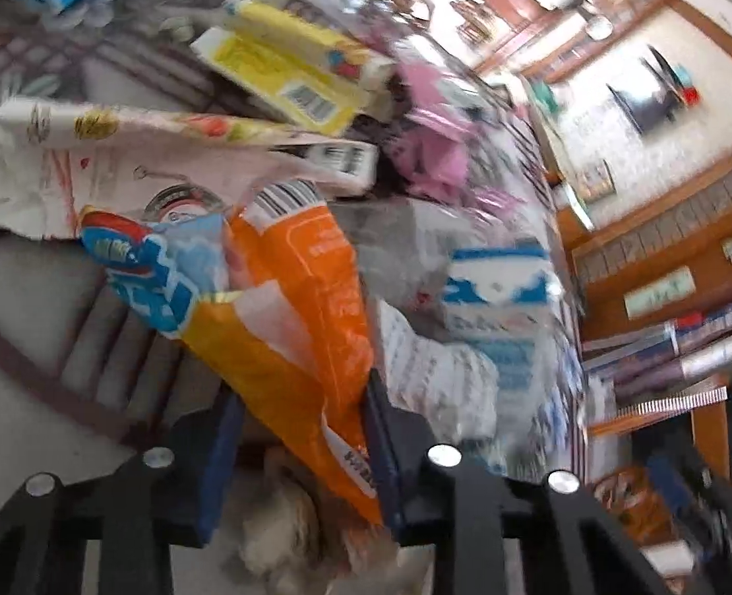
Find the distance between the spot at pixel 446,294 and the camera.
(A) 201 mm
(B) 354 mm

(A)

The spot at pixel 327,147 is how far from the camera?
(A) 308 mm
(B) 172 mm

(B)

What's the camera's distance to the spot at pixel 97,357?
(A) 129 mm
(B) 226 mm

(A)

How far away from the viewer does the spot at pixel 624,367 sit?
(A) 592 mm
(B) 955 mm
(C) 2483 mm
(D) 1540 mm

(C)

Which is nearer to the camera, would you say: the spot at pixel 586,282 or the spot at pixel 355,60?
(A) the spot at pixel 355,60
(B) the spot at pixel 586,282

(A)

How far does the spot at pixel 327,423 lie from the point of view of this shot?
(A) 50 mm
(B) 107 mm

(B)

